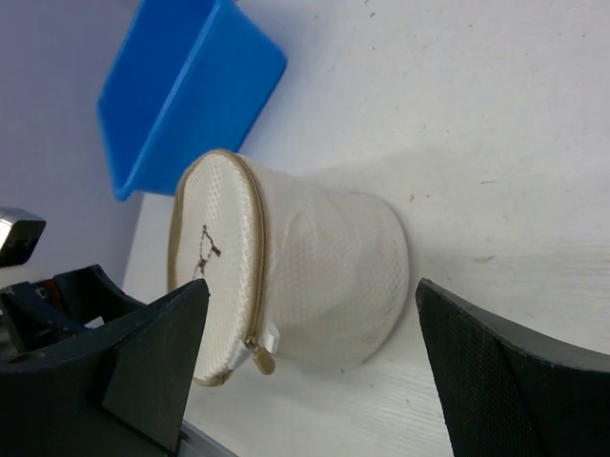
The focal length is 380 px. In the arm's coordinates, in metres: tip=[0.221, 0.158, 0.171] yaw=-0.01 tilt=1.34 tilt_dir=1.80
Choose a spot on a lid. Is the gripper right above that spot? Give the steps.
Lid: at (216, 232)
Spot straight below the gripper: (476, 320)
Offset right in the picture ≈ -0.102 m
Offset up in the picture ≈ 0.052 m
Picture right, in the arm's axes = (cos(yaw), sin(yaw)) = (cos(-0.01), sin(-0.01)) = (1.000, -0.010)
Picture up, in the arm's axes = (-sin(yaw), cos(yaw)) = (0.010, 1.000)
Move = offset right · picture right + offset up · picture up = -0.102 · (1.000, -0.010) + 0.052 · (0.010, 1.000) = (-0.101, 0.053) m
New position = tip + move = (0.221, 0.158) + (-0.101, 0.053) = (0.120, 0.211) m
Length of the move = √((-0.101)² + 0.053²) = 0.114 m
Lined up (within 0.02 m)? 0.114 ≥ 0.02, so no
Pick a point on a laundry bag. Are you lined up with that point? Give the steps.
Laundry bag: at (301, 261)
Spot straight below the gripper: (476, 320)
Offset right in the picture ≈ -0.055 m
Offset up in the picture ≈ 0.029 m
Picture right, in the arm's axes = (cos(yaw), sin(yaw)) = (cos(-0.01), sin(-0.01)) = (1.000, -0.010)
Picture up, in the arm's axes = (-sin(yaw), cos(yaw)) = (0.010, 1.000)
Move = offset right · picture right + offset up · picture up = -0.055 · (1.000, -0.010) + 0.029 · (0.010, 1.000) = (-0.055, 0.030) m
New position = tip + move = (0.221, 0.158) + (-0.055, 0.030) = (0.166, 0.188) m
Length of the move = √((-0.055)² + 0.030²) = 0.063 m
Lined up (within 0.02 m)? 0.063 ≥ 0.02, so no
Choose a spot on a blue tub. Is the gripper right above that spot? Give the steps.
Blue tub: at (193, 76)
Spot straight below the gripper: (476, 320)
Offset right in the picture ≈ -0.231 m
Offset up in the picture ≈ 0.288 m
Picture right, in the arm's axes = (cos(yaw), sin(yaw)) = (cos(-0.01), sin(-0.01)) = (1.000, -0.010)
Picture up, in the arm's axes = (-sin(yaw), cos(yaw)) = (0.010, 1.000)
Move = offset right · picture right + offset up · picture up = -0.231 · (1.000, -0.010) + 0.288 · (0.010, 1.000) = (-0.228, 0.290) m
New position = tip + move = (0.221, 0.158) + (-0.228, 0.290) = (-0.007, 0.448) m
Length of the move = √((-0.228)² + 0.290²) = 0.369 m
Lined up (within 0.02 m)? 0.369 ≥ 0.02, so no
